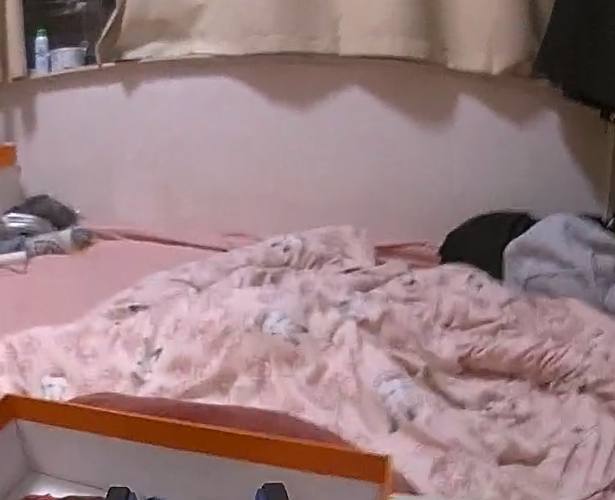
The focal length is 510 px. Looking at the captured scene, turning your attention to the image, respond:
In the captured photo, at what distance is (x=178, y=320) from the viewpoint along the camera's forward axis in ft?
2.489

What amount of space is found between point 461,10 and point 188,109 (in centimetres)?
81.7

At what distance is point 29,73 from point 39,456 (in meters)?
1.554

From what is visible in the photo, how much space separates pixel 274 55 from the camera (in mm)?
1361

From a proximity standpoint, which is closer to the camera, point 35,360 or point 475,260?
point 35,360

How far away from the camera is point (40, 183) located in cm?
154.2

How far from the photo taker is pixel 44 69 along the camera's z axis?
145.5 centimetres

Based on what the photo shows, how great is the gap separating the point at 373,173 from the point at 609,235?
0.640 m

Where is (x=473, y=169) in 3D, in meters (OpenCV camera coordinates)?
(0.454, -0.231, 1.332)

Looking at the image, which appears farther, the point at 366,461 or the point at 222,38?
the point at 222,38

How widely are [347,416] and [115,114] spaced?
4.032ft

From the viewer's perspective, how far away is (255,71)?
1379mm

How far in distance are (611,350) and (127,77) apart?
143.1 centimetres

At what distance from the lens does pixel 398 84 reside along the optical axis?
132.6 centimetres

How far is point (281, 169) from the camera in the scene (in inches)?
55.99

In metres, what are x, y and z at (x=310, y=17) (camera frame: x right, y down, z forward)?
(0.038, -0.625, 1.272)

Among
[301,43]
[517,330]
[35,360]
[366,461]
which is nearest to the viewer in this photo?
[366,461]

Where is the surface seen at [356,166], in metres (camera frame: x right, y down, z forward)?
(0.138, -0.230, 1.388)

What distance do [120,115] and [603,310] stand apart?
1.401 meters

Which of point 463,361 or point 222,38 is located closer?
point 463,361

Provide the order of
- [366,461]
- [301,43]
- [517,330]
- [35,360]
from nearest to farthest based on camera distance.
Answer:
[366,461] → [35,360] → [517,330] → [301,43]

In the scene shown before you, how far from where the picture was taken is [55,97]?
4.834 feet

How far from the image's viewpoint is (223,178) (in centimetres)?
145.4
